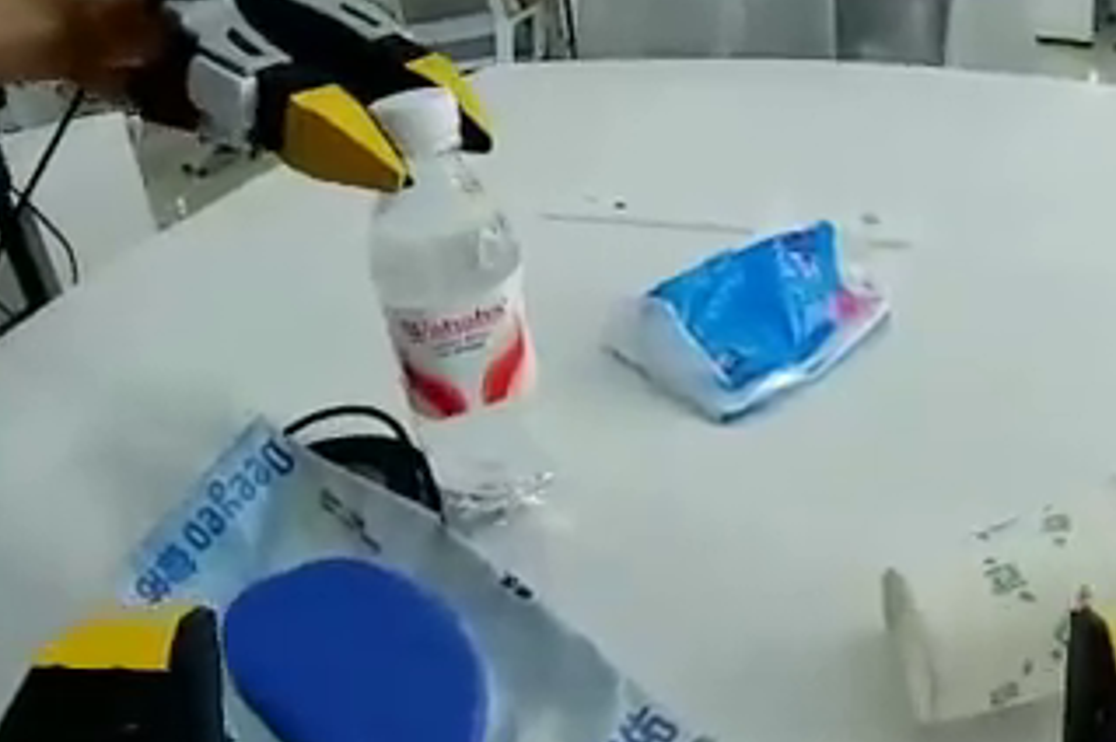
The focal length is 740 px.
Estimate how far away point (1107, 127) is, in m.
0.72
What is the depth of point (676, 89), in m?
0.97
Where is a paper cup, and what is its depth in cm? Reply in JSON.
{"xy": [977, 617], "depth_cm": 18.1}
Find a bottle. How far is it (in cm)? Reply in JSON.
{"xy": [442, 243], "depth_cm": 23.6}
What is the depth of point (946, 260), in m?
0.48
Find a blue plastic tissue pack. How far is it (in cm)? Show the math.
Pixel: (767, 313)
Edges: (714, 255), (783, 393)
Span in the image = sqrt((783 - 714)^2 + (393 - 255)^2) = 154 px
True span ≈ 8.5 cm
Distance = focal length * true span / span in the image = 740 * 8.5 / 154 = 40.8 cm
